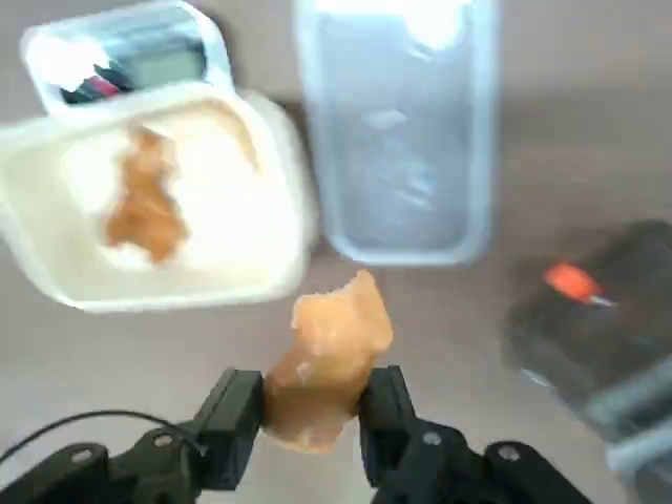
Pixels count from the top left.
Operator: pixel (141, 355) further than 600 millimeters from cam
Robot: no
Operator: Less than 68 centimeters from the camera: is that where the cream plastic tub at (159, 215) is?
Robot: yes
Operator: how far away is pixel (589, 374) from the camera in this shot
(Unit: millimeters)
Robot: roughly 316 millimeters
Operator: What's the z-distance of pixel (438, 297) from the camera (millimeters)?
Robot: roughly 317 millimeters
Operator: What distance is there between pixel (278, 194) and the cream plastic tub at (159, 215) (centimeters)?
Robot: roughly 12.0 centimeters
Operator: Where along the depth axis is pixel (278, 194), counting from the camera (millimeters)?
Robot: roughly 206 millimeters
